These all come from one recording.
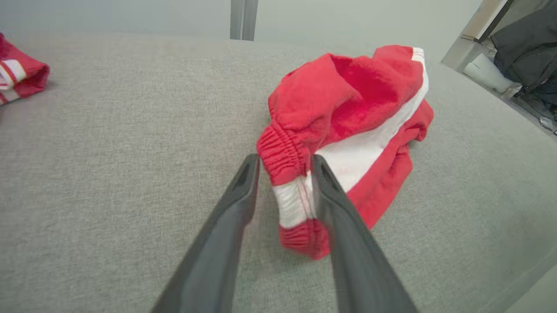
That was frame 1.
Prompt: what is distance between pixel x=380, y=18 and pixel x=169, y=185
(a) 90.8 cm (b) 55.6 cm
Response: a

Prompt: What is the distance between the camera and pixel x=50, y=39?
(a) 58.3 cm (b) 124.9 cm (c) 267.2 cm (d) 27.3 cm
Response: d

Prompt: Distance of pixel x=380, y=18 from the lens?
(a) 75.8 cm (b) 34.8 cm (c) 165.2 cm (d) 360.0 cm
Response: a

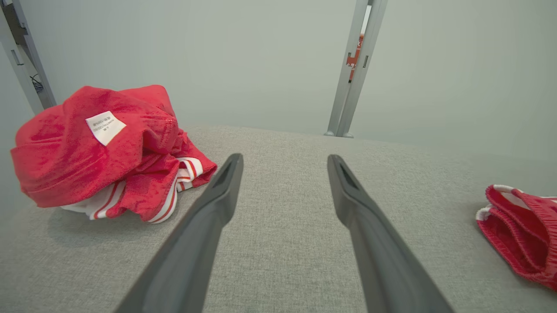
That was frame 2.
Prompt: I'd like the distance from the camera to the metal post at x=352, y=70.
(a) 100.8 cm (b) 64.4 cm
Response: b

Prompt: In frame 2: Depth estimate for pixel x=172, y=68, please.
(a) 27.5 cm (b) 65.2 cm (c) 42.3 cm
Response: b

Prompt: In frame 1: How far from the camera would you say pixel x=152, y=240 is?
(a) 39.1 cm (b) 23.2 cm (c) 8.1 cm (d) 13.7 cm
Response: d

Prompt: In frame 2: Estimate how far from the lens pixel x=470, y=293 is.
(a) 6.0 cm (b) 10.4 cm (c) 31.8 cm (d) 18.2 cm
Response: d

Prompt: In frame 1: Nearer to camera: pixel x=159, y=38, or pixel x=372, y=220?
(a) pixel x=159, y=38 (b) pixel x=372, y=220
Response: b

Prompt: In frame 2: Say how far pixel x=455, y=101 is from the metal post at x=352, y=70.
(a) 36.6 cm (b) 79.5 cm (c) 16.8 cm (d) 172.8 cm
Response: a

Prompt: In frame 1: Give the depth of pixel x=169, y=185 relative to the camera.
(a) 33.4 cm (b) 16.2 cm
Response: b

